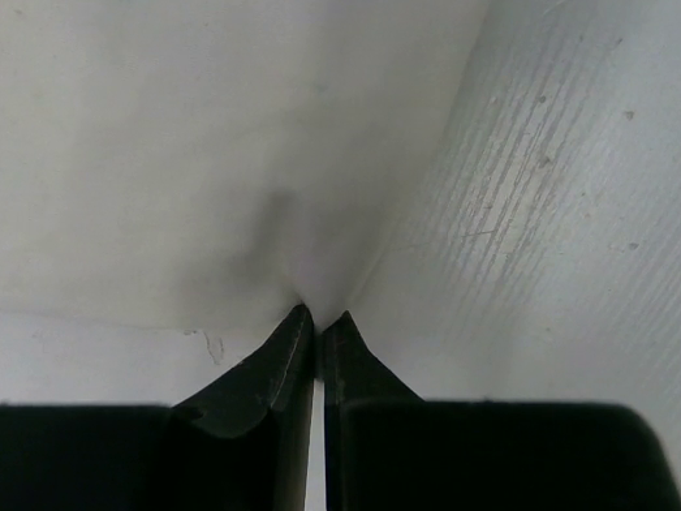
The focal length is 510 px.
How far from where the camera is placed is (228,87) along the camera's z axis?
0.482 ft

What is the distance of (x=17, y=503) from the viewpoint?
0.031 metres

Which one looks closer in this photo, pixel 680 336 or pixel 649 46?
pixel 649 46

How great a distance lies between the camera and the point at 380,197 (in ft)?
0.513

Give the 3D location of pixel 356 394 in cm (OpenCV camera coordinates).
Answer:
(0.3, 2.3, 8.5)

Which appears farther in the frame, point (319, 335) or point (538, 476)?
point (319, 335)

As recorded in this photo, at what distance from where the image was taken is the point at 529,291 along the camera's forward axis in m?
0.162

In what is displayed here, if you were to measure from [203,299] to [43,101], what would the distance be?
7.9 centimetres

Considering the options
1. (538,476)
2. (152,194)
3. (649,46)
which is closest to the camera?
(538,476)

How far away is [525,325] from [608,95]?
0.073m

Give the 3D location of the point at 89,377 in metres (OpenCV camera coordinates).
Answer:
(-0.094, 0.045, 0.188)

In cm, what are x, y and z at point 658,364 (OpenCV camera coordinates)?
(10.6, 3.6, 16.7)

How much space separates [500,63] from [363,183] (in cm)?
5.1

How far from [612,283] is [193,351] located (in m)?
0.143

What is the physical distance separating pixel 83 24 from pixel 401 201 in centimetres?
10.5

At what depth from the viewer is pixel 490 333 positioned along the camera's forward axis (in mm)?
168

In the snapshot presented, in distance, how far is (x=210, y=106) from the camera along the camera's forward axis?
0.490 ft

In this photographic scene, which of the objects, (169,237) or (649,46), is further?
(169,237)

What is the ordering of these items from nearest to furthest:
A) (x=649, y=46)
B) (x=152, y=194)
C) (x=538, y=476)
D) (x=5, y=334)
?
(x=538, y=476) < (x=649, y=46) < (x=152, y=194) < (x=5, y=334)

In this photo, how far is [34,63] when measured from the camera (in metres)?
0.150

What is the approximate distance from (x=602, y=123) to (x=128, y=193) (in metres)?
0.145

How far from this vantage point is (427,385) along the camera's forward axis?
177mm

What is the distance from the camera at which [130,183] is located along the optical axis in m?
0.161
